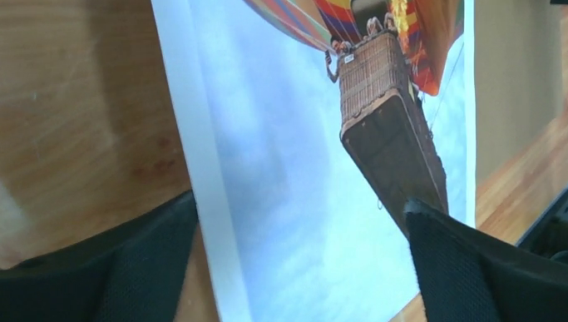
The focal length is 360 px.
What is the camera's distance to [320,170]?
21.9 centimetres

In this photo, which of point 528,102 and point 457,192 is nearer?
point 457,192

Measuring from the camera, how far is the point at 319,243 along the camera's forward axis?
226mm

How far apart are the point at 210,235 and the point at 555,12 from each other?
1.599ft

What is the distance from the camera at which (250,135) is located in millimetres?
190

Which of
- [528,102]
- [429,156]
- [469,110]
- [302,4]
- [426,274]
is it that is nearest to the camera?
[426,274]

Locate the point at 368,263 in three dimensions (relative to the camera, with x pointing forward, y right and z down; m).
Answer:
(0.254, 0.061, 0.073)

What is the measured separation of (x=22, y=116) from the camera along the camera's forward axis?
154 mm

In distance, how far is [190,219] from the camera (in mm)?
142

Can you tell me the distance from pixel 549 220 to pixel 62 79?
0.572 metres

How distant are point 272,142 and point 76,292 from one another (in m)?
0.134

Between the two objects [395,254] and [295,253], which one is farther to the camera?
[395,254]

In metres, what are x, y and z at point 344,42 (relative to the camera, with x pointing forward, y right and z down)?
(0.218, 0.038, -0.073)

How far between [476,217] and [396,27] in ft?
0.773

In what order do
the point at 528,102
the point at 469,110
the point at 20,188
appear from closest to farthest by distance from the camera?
the point at 20,188
the point at 469,110
the point at 528,102

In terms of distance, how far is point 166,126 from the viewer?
7.34 inches

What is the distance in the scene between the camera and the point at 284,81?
0.197m

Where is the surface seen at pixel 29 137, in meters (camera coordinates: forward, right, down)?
(0.156, -0.108, -0.010)

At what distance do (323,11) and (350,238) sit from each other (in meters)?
0.145

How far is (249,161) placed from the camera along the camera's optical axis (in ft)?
0.626

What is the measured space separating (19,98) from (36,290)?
122 mm

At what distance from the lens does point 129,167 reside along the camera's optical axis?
17.9 cm

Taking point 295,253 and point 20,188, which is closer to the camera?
point 20,188
